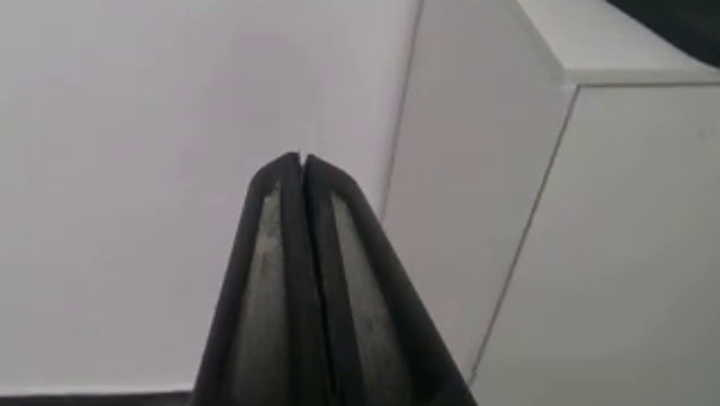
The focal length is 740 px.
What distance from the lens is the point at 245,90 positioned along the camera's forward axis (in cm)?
64.3

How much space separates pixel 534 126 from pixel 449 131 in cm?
14.1

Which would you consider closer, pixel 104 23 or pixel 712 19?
pixel 712 19

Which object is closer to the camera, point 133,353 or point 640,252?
point 640,252

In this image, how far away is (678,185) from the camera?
17.24 inches

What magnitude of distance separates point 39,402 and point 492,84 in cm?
72.0

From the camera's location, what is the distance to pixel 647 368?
574 millimetres

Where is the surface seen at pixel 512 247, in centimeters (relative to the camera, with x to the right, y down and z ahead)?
(8.7, 2.7, 45.3)

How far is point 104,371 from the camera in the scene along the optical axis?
87.5cm

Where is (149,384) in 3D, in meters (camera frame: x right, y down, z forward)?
(-0.269, 0.232, 0.908)

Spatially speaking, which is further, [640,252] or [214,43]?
[214,43]

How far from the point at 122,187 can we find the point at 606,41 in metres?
0.46

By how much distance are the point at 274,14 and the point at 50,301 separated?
1.378 feet

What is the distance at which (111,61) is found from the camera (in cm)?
60.2

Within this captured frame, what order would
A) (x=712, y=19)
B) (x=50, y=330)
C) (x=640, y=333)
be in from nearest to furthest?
(x=712, y=19)
(x=640, y=333)
(x=50, y=330)

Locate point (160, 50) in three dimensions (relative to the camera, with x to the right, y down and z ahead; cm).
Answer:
(-16.9, -12.8, 60.4)

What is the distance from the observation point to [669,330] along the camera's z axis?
542mm

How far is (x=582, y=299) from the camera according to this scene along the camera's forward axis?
496 millimetres

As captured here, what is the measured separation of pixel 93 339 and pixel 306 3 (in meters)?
0.48

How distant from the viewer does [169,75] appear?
0.62 metres

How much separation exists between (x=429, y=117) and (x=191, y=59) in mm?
204

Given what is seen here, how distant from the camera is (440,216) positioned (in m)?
0.58

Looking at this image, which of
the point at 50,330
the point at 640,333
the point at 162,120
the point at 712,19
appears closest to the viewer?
the point at 712,19
